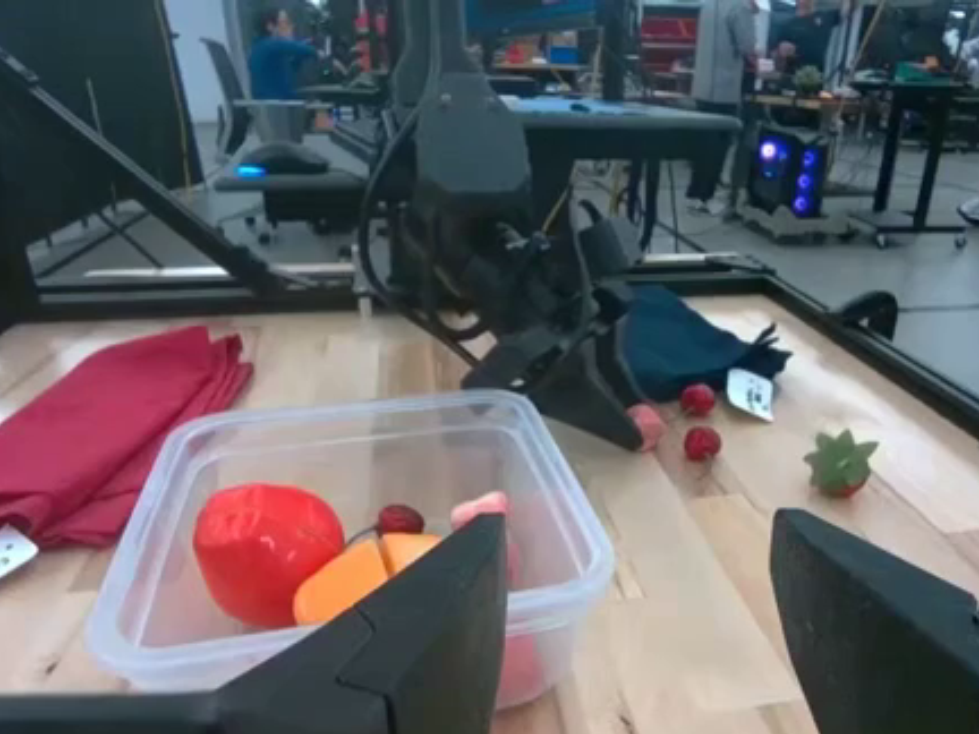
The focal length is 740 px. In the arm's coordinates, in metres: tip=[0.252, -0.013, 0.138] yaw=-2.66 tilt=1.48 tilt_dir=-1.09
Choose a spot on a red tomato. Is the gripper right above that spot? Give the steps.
Red tomato: pixel (268, 528)
Spot straight below the gripper: below the picture
Offset right in the picture ~ -0.126 m
Offset up in the picture ~ 0.155 m
Picture right, in the arm's axes = (cos(yaw), sin(yaw)) = (cos(-2.66), sin(-2.66)) = (-0.886, -0.463)
Picture up, in the arm's axes = (-sin(yaw), cos(yaw)) = (0.463, -0.886)
Move = offset right * picture right + offset up * picture up = -0.126 * (-0.886, -0.463) + 0.155 * (0.463, -0.886) = (0.183, -0.079) m
Goal = tip + move = (0.252, -0.013) + (0.183, -0.079) = (0.435, -0.092) m
Length of the move = sqrt(0.183**2 + (-0.079)**2) = 0.199 m
Lined up (within 0.02 m)? 0.199 >= 0.02, so no
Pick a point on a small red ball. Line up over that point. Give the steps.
Small red ball: pixel (701, 440)
Spot straight below the gripper: below the picture
Offset right in the picture ~ 0.080 m
Offset up in the picture ~ 0.318 m
Picture right, in the arm's axes = (cos(yaw), sin(yaw)) = (cos(-2.66), sin(-2.66)) = (-0.886, -0.463)
Picture up, in the arm's axes = (-sin(yaw), cos(yaw)) = (0.463, -0.886)
Move = offset right * picture right + offset up * picture up = 0.080 * (-0.886, -0.463) + 0.318 * (0.463, -0.886) = (0.076, -0.319) m
Goal = tip + move = (0.252, -0.013) + (0.076, -0.319) = (0.328, -0.332) m
Length of the move = sqrt(0.076**2 + (-0.319)**2) = 0.328 m
Lined up already (within 0.02 m)? 0.328 >= 0.02, so no
